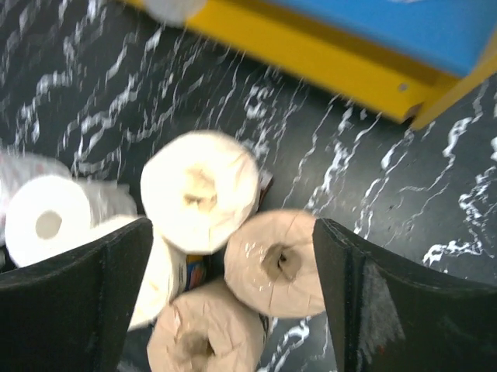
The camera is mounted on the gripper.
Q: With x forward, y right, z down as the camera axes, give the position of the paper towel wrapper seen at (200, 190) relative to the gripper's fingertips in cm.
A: (15.7, -4.0, -1.5)
